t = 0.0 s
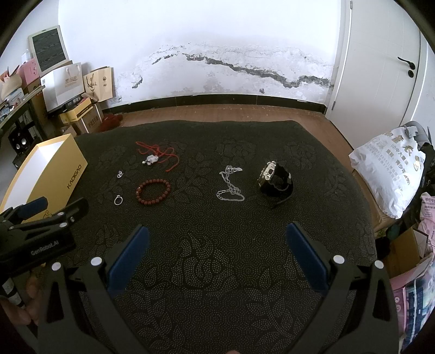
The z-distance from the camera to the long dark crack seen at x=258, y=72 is 129.4 cm.
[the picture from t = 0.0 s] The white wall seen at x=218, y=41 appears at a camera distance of 107.6 cm.
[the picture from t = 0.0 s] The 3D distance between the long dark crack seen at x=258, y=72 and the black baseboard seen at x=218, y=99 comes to 47.5 cm.
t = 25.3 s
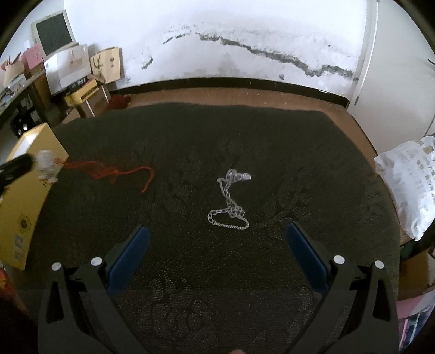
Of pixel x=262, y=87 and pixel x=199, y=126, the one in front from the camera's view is pixel x=199, y=126.
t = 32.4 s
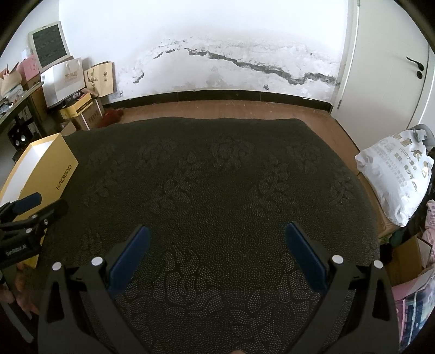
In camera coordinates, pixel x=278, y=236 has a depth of 22.6 cm.
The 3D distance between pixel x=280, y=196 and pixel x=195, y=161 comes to 17.3 cm.
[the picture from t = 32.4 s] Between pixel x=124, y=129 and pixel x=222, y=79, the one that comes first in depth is pixel x=124, y=129.
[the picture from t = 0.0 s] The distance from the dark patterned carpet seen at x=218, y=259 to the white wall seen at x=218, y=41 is 155.0 cm.
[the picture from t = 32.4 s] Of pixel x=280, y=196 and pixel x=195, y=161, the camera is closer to pixel x=280, y=196.
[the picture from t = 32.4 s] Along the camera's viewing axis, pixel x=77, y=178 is 30.2 cm out.
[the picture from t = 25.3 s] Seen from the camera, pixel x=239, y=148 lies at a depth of 26.4 cm.
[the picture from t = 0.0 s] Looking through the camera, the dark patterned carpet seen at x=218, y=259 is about 22.4 cm away.
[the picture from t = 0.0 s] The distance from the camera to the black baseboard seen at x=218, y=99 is 149.9 cm.
